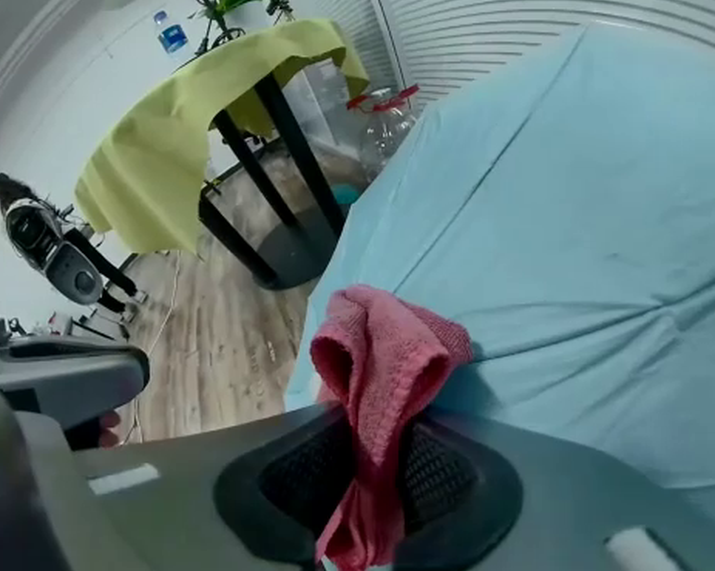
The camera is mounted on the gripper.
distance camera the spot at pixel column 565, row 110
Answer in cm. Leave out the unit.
8.9
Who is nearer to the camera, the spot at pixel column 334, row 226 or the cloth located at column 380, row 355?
cloth located at column 380, row 355
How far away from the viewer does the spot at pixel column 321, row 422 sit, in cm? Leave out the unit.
7.8
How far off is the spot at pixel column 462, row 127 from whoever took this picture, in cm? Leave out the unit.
17.2
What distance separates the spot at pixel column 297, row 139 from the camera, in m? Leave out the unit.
0.732
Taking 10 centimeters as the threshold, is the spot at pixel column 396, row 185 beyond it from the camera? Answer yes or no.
Yes
